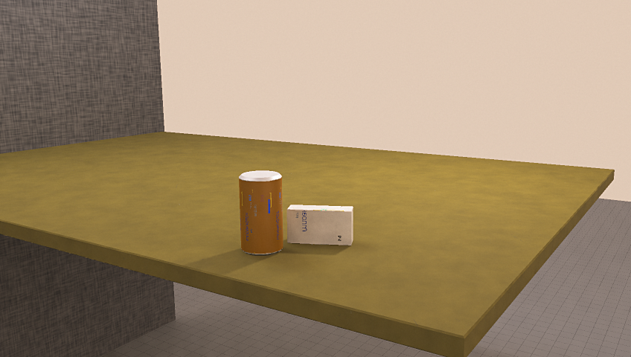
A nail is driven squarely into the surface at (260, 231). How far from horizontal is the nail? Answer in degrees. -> 0 degrees
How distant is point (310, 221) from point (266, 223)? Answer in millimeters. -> 89 millimetres
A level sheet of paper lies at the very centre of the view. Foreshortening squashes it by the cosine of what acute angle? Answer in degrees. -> 79 degrees
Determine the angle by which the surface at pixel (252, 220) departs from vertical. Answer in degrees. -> 0 degrees
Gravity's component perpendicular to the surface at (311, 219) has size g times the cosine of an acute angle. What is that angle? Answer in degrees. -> 90 degrees
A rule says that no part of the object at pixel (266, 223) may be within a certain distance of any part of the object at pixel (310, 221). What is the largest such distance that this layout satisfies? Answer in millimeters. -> 18 millimetres
